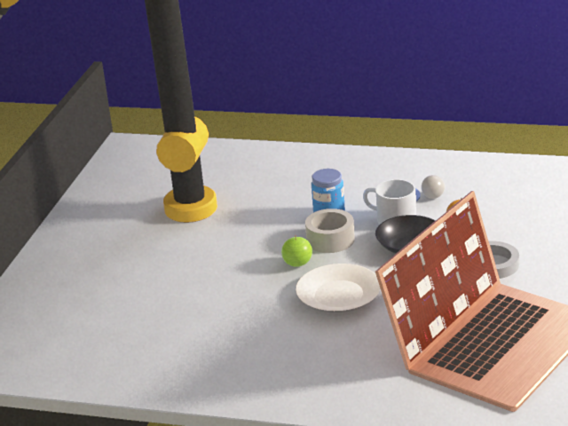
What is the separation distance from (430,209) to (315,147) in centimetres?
41.2

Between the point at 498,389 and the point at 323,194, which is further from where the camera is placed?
the point at 323,194

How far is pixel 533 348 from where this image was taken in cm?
267.9

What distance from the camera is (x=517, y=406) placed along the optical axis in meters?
2.541

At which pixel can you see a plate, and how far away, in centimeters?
(338, 287), 292.3 centimeters

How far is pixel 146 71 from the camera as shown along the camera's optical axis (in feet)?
18.619

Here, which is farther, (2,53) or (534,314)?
(2,53)

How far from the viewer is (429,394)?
8.543 ft

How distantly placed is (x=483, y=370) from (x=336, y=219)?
0.600m

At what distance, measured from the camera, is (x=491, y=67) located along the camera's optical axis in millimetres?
5305

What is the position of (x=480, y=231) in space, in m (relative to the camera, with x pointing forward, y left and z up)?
(2.824, -0.386, -0.036)

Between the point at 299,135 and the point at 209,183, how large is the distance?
2132 millimetres

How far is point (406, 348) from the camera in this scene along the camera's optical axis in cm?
264.8

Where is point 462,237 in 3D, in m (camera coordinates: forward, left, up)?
(2.780, -0.345, -0.047)

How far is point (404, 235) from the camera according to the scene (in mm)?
3073

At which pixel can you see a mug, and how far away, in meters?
(392, 199), 3.068 meters

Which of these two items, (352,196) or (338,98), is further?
(338,98)

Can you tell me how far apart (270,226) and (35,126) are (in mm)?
2740

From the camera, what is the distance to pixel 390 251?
3.001 m
